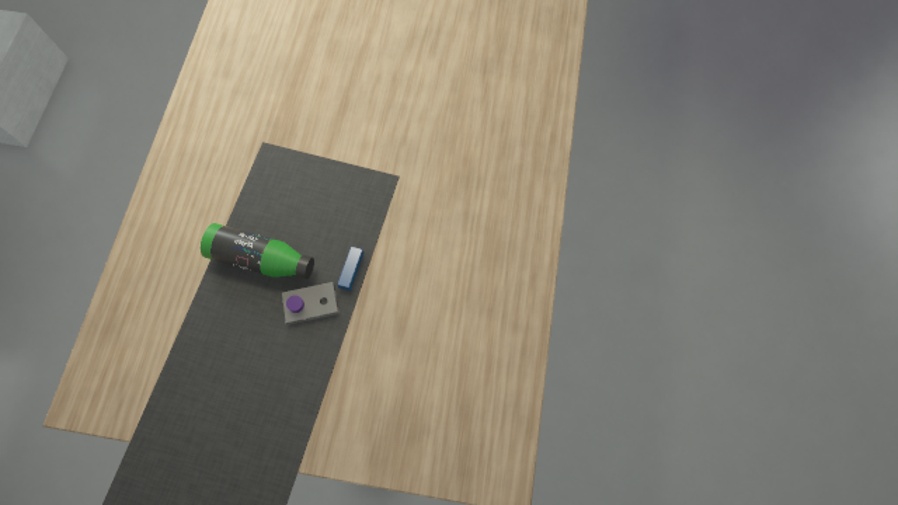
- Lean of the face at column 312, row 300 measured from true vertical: 88 deg
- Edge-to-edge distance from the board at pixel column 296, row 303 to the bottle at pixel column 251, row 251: 11 millimetres
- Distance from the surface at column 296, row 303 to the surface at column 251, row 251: 89 millimetres
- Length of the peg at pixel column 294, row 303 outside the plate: 11 millimetres
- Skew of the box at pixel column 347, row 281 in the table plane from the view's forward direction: 17 deg
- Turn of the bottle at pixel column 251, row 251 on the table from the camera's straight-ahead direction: 73 deg
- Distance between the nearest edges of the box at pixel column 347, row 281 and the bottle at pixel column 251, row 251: 40 millimetres
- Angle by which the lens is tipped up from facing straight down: 20 deg
